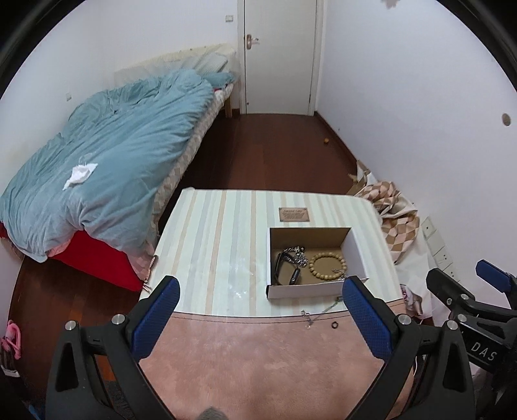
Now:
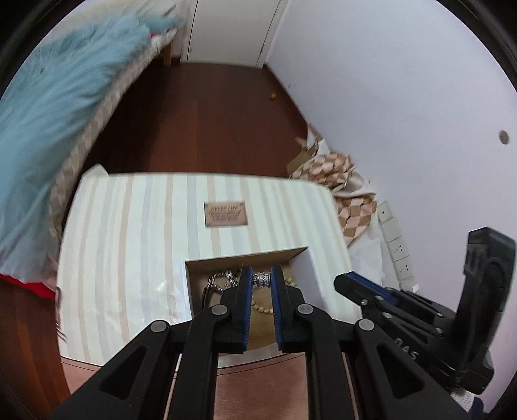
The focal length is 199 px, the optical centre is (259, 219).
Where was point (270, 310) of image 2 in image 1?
[325, 276]
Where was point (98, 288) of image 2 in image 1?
[194, 255]
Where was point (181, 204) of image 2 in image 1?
[262, 207]
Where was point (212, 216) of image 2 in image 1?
[284, 215]
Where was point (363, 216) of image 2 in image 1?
[408, 232]
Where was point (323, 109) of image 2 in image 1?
[369, 146]
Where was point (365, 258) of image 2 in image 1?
[414, 270]
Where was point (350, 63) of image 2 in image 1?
[382, 99]
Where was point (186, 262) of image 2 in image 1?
[270, 229]
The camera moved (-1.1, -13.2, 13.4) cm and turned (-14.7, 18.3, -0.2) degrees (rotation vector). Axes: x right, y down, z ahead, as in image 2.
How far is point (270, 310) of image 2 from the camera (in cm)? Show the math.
In image 1: (325, 276)
Lens distortion: too large to triangulate
Depth by eye: about 29.0 cm
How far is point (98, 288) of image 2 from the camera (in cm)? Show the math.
In image 1: (194, 255)
Lens distortion: too large to triangulate
Depth by eye: about 22.4 cm
